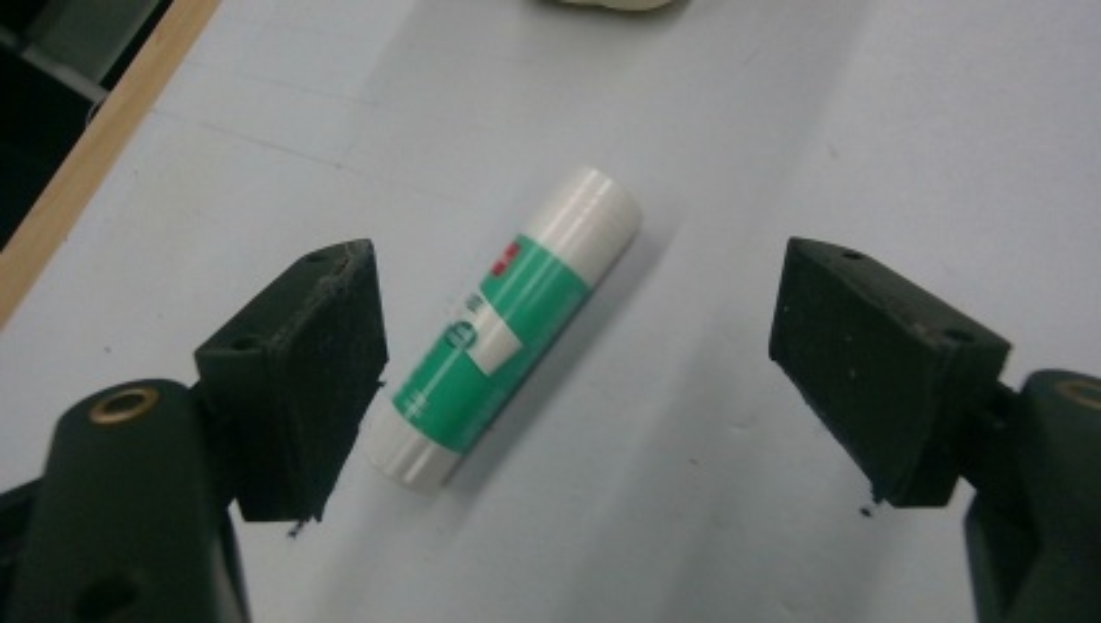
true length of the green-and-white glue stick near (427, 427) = 3.7 in.
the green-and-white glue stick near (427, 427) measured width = 0.9 in.
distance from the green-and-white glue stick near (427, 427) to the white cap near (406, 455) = 0.4 in.
